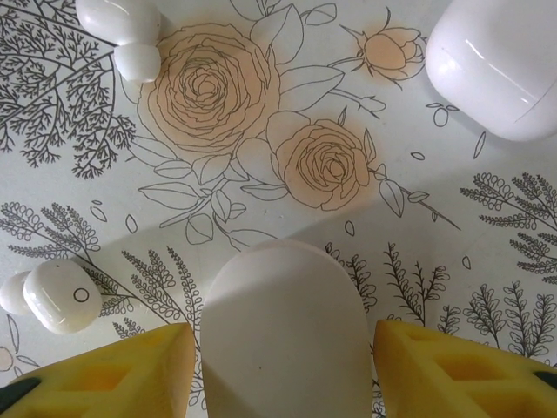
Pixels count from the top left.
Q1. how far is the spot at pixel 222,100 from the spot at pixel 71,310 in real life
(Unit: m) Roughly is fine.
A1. 0.07 metres or so.

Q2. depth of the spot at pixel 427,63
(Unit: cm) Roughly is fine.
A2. I'd estimate 9 centimetres.

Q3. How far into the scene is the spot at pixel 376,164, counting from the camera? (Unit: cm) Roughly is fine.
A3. Around 10 centimetres.

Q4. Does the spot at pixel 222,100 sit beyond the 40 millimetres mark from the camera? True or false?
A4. True.

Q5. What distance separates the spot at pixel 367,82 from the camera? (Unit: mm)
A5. It's 101 millimetres away.

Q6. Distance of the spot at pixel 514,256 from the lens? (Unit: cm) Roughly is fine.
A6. Looks like 10 centimetres.

